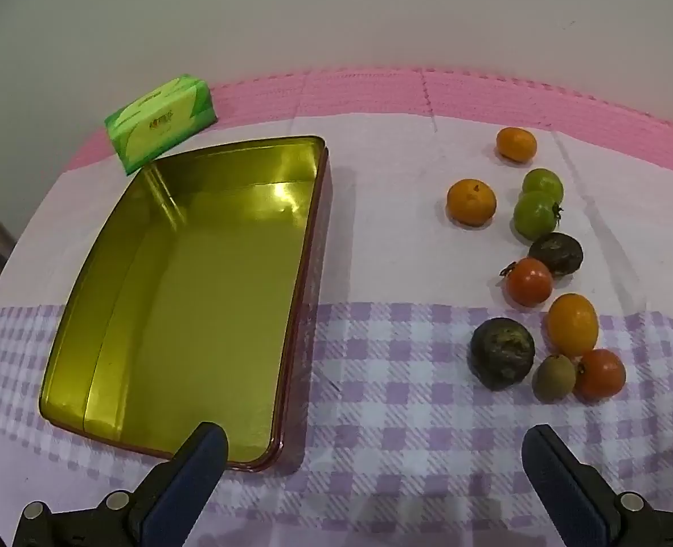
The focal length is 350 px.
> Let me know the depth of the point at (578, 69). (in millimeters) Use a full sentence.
From where the picture was taken, the point at (578, 69) is about 369 millimeters away.
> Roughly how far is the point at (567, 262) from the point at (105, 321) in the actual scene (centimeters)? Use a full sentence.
The real-world distance between the point at (567, 262) and the point at (105, 321) is approximately 34.3 centimeters.
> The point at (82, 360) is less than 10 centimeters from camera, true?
No.
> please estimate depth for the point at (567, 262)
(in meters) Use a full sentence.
The distance from the camera to the point at (567, 262) is 0.199 meters.
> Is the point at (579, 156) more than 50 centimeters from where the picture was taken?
No.
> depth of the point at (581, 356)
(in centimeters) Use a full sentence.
From where the picture was taken, the point at (581, 356) is about 17.1 centimeters away.
